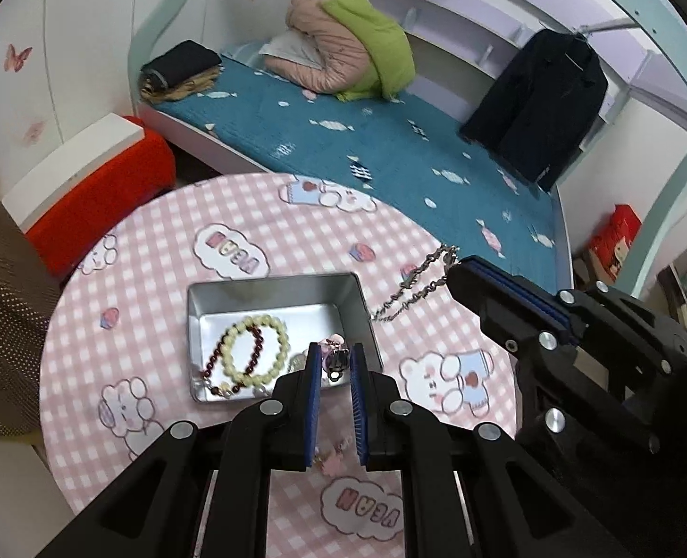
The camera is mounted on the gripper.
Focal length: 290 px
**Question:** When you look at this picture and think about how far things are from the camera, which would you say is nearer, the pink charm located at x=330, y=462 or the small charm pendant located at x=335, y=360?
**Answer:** The small charm pendant

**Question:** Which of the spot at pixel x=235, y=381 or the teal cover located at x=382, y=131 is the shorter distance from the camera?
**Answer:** The spot at pixel x=235, y=381

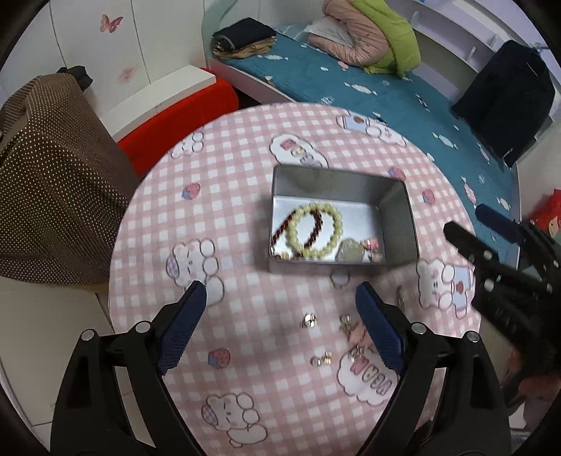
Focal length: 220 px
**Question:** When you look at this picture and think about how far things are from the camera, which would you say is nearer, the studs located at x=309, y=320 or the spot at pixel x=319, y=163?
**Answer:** The studs located at x=309, y=320

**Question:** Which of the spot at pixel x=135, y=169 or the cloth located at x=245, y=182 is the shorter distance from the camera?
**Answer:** The cloth located at x=245, y=182

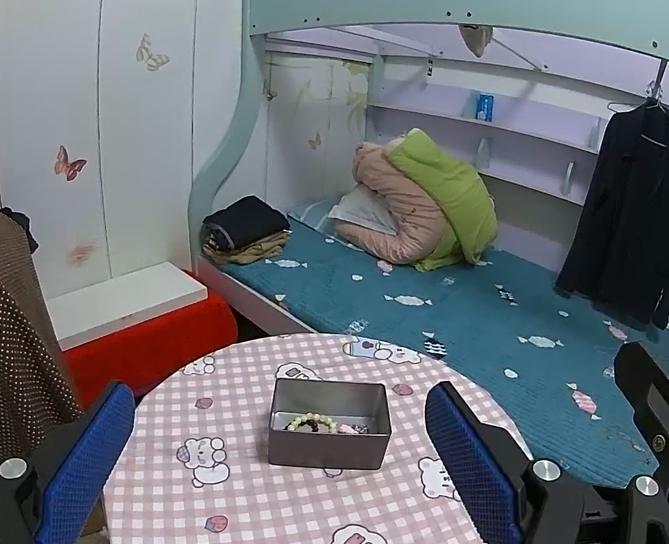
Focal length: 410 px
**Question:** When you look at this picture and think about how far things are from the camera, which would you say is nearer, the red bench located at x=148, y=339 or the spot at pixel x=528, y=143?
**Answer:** The red bench located at x=148, y=339

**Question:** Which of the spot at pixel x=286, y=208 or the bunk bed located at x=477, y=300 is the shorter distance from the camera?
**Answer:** The bunk bed located at x=477, y=300

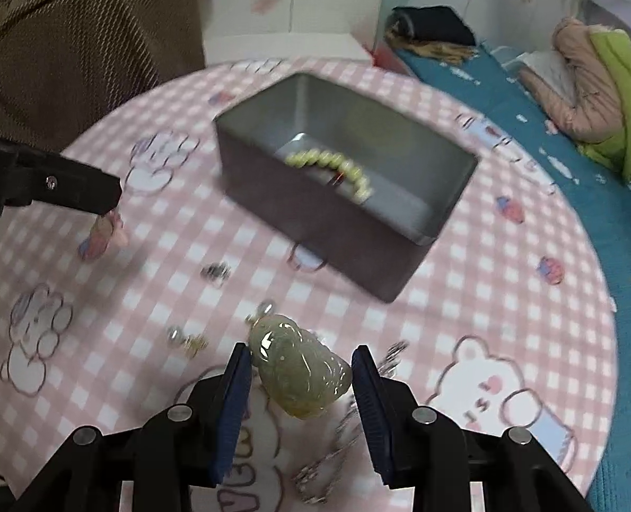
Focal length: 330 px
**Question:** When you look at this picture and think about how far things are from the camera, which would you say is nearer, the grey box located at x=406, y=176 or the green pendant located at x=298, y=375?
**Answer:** The green pendant

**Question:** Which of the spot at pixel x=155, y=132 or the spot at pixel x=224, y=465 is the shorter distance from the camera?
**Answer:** The spot at pixel x=224, y=465

